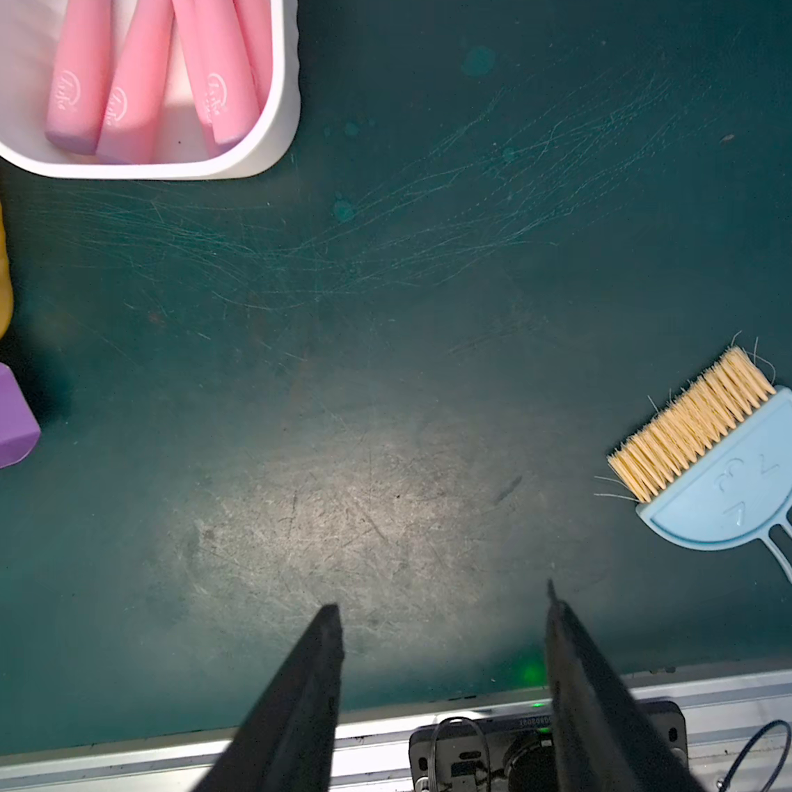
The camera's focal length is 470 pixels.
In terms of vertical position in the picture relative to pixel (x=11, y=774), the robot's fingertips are further up.
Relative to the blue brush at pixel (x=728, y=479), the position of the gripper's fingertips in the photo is lower.
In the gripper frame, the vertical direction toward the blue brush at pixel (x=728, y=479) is down.
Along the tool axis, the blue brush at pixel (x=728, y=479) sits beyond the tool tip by 19.0 centimeters.
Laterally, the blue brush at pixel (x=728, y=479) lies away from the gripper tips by 19.4 centimeters right.
